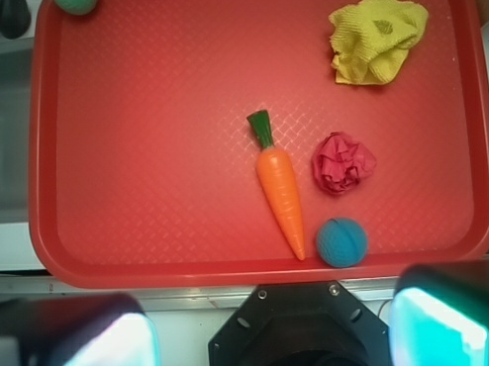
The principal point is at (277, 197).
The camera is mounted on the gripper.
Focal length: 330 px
Write the position of the carrot relative to the camera as x, y, z, in centimetres, using the axes x right, y down, z forward. 0.4, -0.9, 26.3
Give three numbers, x, y, z, in centimetres: the position of the blue ball relative to the camera, with axes x right, y down, z forward. 5.0, 3.5, 25.3
